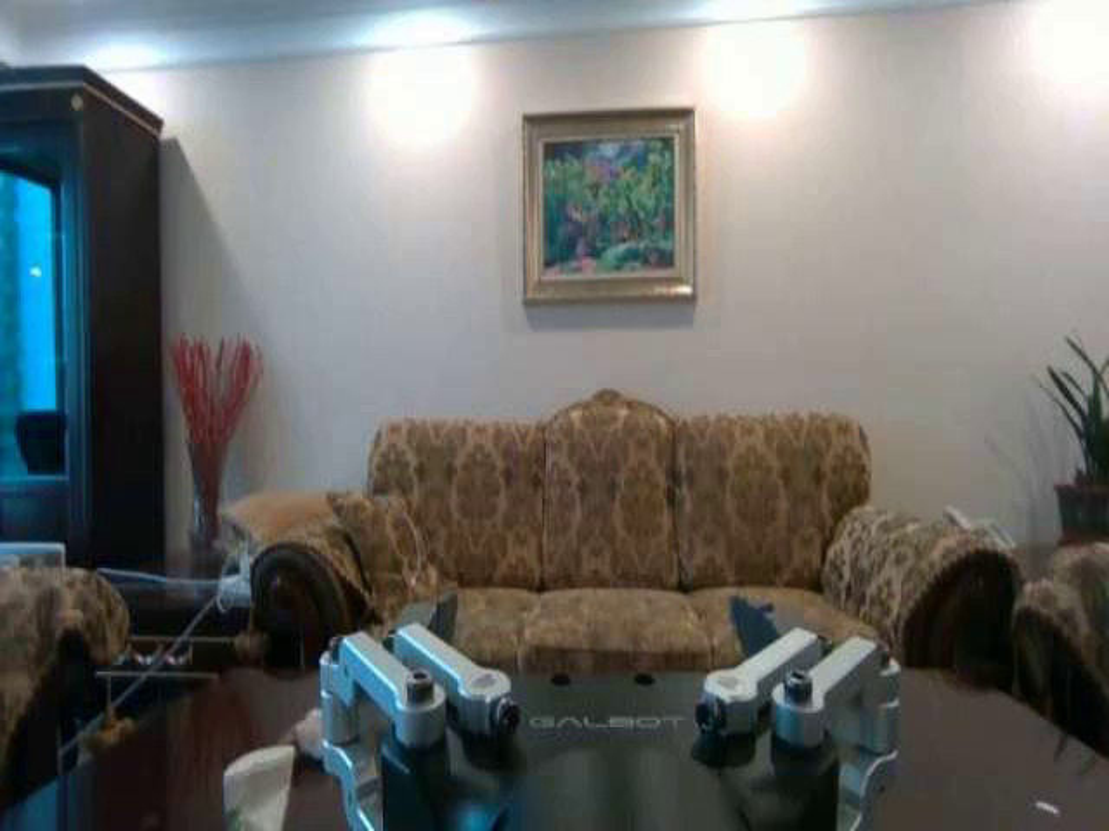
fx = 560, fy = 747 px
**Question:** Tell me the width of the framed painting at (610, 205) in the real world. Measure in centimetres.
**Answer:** Edge to edge, the framed painting at (610, 205) spans 78.7 centimetres.

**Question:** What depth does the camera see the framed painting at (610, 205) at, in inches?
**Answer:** From the viewpoint of this photo, the framed painting at (610, 205) is 101.4 inches away.

